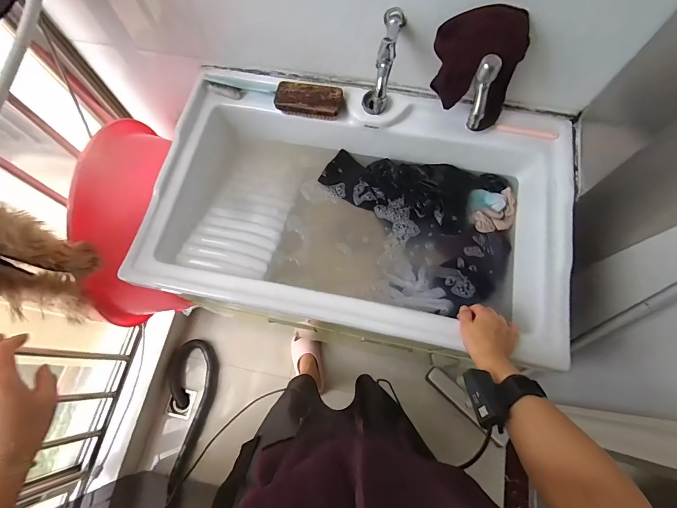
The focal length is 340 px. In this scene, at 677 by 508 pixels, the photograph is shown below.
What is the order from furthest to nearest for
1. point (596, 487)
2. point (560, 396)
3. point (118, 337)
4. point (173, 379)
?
point (118, 337) → point (173, 379) → point (560, 396) → point (596, 487)

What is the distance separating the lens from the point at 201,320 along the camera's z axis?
1.45 m

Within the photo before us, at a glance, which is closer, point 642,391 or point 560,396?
point 642,391

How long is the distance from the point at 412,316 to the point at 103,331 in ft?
4.85

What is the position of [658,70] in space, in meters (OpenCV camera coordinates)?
(0.491, -0.281, 0.522)

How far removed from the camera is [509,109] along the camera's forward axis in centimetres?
71.2

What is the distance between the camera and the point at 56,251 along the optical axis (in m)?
0.60

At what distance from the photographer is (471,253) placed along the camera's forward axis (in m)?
0.72

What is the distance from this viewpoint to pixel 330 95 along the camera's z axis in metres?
0.71

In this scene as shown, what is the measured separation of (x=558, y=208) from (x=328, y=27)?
654 millimetres

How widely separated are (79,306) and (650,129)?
1126 mm

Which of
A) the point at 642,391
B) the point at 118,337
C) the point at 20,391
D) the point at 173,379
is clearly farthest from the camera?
the point at 118,337

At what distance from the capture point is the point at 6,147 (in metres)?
1.72

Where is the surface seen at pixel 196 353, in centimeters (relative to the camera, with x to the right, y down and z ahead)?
(-57.1, 39.9, 136.9)

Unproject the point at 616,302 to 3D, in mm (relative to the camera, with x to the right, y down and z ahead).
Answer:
(648, 113, 794)

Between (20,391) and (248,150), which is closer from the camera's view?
(20,391)

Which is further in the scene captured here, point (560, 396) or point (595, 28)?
point (560, 396)

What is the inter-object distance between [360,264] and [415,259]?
0.12 meters

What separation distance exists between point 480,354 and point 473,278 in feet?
0.73

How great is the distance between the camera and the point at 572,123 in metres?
0.71

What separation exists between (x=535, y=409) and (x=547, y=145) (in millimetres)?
546

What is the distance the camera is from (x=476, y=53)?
0.53m

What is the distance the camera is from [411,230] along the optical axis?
2.435ft
